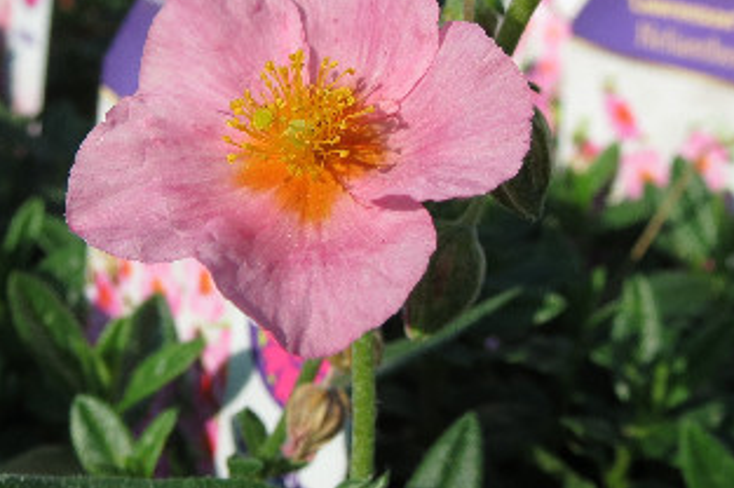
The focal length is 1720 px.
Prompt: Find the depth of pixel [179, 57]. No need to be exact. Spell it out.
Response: Eleven centimetres.

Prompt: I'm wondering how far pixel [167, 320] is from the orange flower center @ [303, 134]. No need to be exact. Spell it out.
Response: Five centimetres.

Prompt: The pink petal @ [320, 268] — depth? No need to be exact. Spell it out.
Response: Ten centimetres.

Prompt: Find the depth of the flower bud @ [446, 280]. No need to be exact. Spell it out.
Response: Eleven centimetres.

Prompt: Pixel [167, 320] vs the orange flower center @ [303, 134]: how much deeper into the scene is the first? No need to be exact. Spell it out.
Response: Five centimetres.

